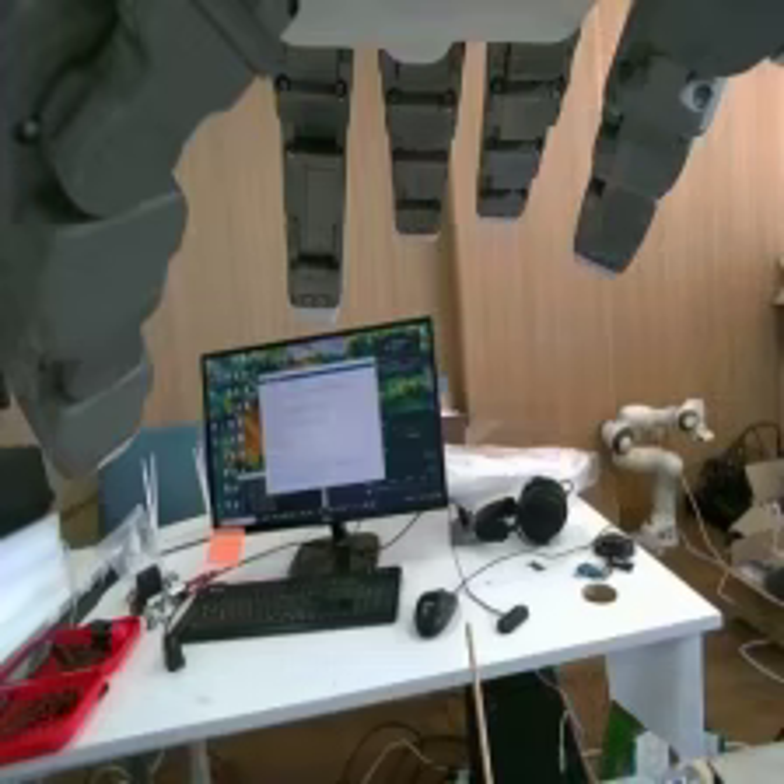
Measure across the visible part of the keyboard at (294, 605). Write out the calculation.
True size ≈ 42.1 cm
Opposite edges: (185, 616), (397, 595)
Apparent size = √((397 - 185)² + (616 - 595)²) = 213 px
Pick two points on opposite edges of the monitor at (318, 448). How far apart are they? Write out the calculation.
True size ≈ 53.3 cm
Opposite edges: (206, 459), (440, 438)
Apparent size = √((440 - 206)² + (459 - 438)²) = 235 px
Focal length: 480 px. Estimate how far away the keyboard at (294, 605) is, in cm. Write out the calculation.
Depth = focal length · true size / apparent size = 480 · 42.1 / 213 = 94.9 cm
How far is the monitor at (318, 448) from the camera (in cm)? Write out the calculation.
Depth = focal length · true size / apparent size = 480 · 53.3 / 235 = 108.9 cm
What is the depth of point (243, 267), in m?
2.765
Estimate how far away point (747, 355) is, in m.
2.862
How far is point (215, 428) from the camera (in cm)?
109.5
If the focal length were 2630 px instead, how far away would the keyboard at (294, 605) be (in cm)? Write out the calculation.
Depth = focal length · true size / apparent size = 2630 · 42.1 / 213 = 519.8 cm
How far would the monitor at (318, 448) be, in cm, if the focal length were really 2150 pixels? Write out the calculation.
Depth = focal length · true size / apparent size = 2150 · 53.3 / 235 = 487.6 cm
